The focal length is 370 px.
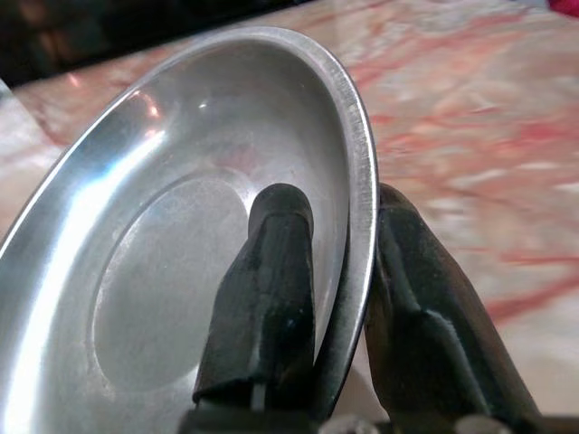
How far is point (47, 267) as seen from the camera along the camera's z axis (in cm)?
18.8

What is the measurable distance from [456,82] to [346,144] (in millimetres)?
333

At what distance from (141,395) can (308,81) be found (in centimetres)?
12.2

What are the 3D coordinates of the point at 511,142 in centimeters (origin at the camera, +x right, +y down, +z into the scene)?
(16.6, -5.3, 27.3)

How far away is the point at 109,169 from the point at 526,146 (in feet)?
0.916

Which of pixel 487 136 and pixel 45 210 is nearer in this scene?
pixel 45 210

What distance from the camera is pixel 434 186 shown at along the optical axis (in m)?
0.259

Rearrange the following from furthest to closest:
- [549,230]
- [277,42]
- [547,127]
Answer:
[547,127], [549,230], [277,42]

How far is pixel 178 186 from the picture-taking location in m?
0.181

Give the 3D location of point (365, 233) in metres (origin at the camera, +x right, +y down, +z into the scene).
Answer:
(0.014, 0.004, 0.070)

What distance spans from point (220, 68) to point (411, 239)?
12.6 centimetres

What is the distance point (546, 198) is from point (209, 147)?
0.675 feet

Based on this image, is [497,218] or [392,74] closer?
[497,218]

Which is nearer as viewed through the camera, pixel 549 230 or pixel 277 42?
pixel 277 42

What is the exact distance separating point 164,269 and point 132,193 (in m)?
0.060

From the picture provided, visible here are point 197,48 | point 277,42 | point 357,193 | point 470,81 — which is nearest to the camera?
point 357,193

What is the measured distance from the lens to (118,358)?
14.6 centimetres

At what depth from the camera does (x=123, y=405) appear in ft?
0.436

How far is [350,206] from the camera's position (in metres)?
0.075

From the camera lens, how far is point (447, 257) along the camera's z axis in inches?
2.67

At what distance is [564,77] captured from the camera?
0.318 m

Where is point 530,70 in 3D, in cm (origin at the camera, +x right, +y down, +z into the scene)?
(22.5, -13.4, 34.2)

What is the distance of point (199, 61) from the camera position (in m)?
0.165
